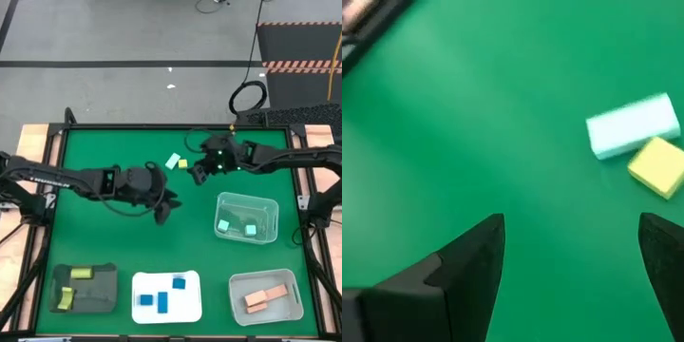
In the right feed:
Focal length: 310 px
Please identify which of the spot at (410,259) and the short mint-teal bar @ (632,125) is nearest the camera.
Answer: The short mint-teal bar @ (632,125).
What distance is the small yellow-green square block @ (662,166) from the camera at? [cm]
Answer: 19.3 cm.
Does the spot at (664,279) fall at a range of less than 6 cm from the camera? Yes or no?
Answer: No.
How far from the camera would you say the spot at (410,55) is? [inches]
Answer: 16.3 in.
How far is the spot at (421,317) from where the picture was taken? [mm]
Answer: 50 mm.
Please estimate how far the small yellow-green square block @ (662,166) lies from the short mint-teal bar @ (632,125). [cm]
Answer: 3.6 cm.
